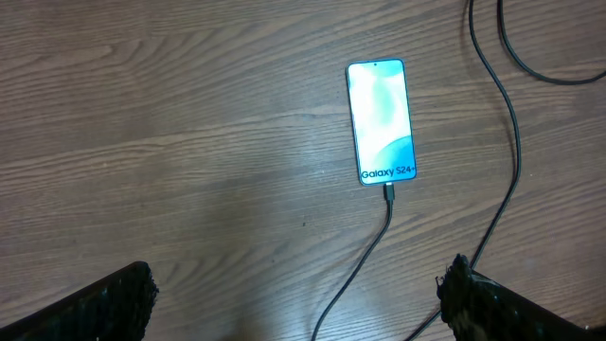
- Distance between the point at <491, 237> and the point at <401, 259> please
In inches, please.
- approximately 5.1 in
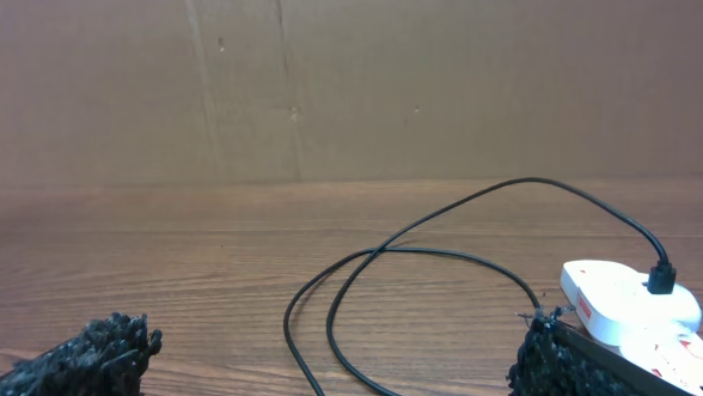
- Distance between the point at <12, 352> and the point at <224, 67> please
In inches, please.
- approximately 17.4 in
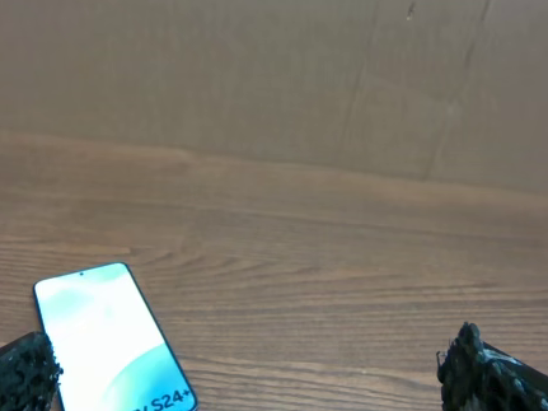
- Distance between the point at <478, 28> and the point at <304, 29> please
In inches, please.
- approximately 9.2 in
